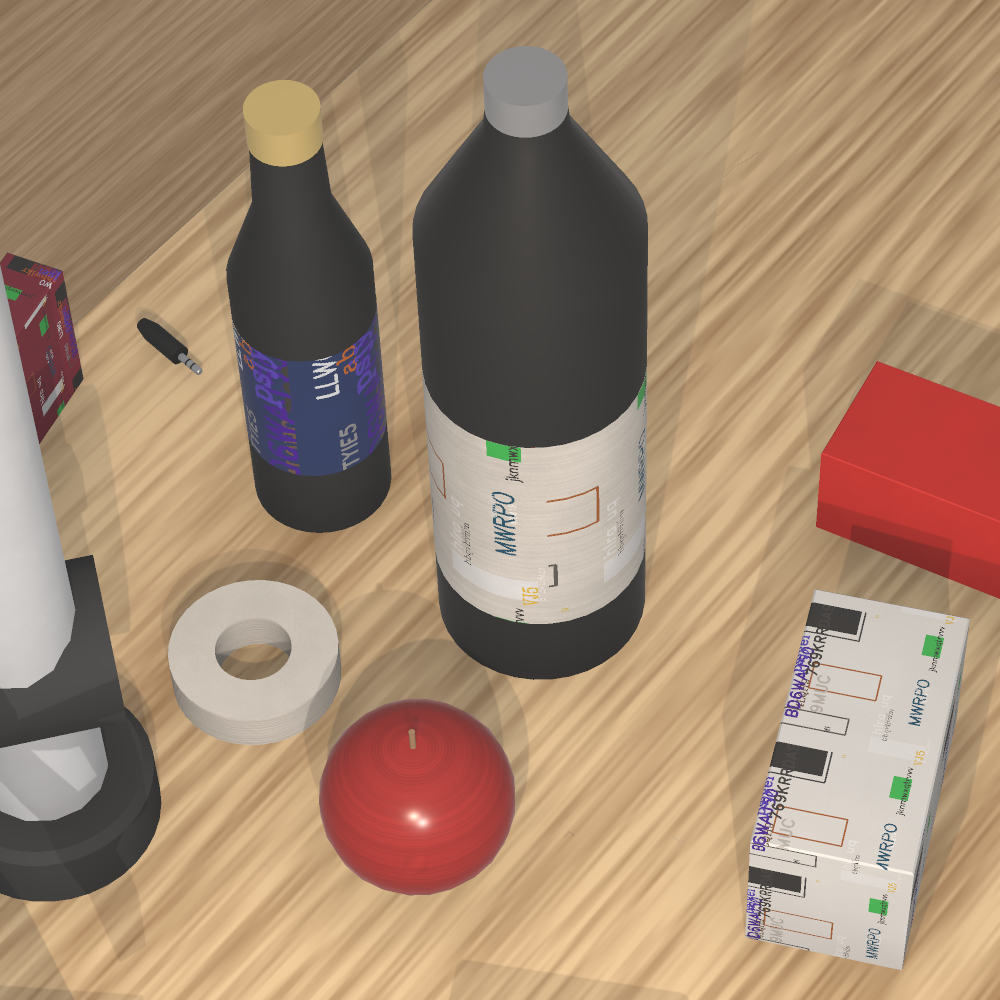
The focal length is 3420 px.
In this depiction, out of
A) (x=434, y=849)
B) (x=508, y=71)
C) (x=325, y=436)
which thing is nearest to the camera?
(x=508, y=71)

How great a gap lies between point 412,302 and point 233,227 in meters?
0.10

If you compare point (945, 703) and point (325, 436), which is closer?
point (945, 703)

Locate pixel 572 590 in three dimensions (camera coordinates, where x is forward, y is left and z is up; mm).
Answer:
(1385, -29, -37)

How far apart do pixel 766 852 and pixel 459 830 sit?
0.12 m

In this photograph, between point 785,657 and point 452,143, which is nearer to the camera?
point 785,657

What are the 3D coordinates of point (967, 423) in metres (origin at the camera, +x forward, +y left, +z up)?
(1.443, -0.197, 0.032)

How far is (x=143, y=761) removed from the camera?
1370 mm

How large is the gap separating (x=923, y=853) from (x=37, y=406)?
0.44 meters

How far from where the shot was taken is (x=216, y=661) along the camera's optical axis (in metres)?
1.42

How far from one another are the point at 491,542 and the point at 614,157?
314 mm

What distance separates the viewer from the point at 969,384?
4.996ft

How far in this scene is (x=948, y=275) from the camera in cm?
156.3

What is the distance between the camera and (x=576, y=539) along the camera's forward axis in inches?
53.51

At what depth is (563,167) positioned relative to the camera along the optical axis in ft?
4.03

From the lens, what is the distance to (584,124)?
1.63 meters

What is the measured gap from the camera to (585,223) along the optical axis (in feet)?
4.07
